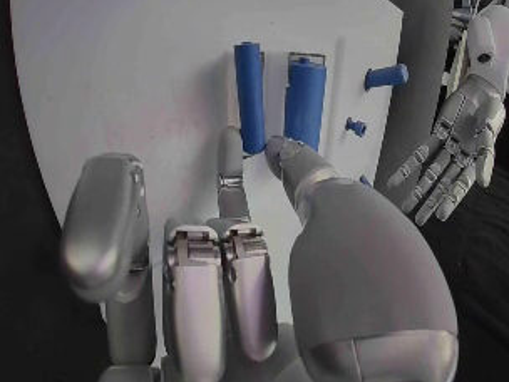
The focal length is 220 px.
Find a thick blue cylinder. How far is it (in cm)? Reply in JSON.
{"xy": [307, 79], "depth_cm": 13.8}
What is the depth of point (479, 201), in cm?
129.2
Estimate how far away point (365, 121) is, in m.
0.26
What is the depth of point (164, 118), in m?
0.11
